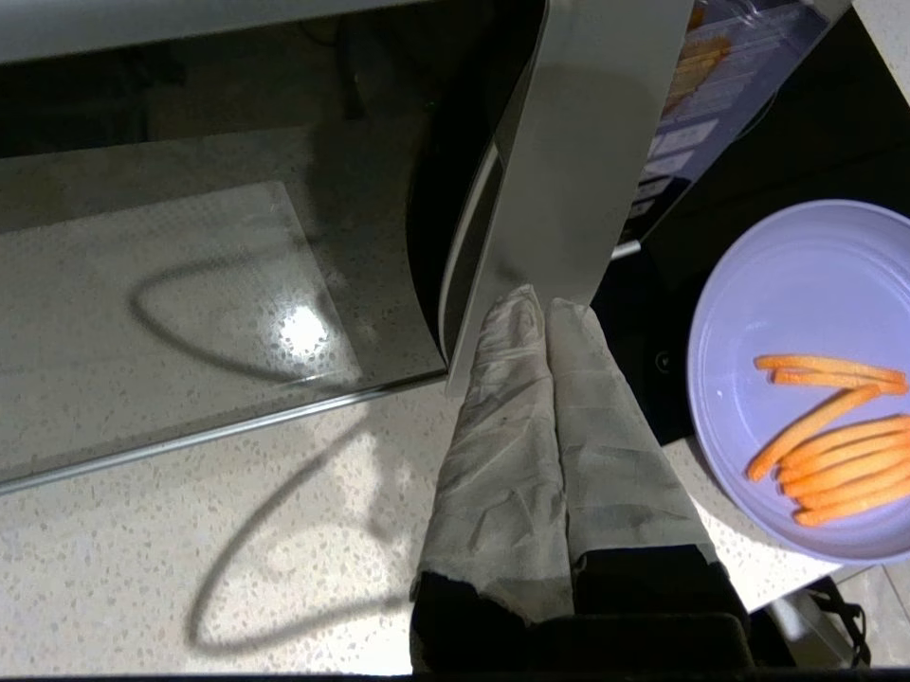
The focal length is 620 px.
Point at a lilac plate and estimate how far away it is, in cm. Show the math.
Location: (836, 282)
Endpoints: (848, 201), (848, 562)
Size in pixels = 562 - 201 = 361 px
Real size ~ 20.0 cm
Depth = focal length * real size / size in pixels = 620 * 20.0 / 361 = 34.3 cm
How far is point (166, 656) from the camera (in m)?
0.30
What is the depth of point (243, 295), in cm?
34.1
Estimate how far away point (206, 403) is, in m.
0.33
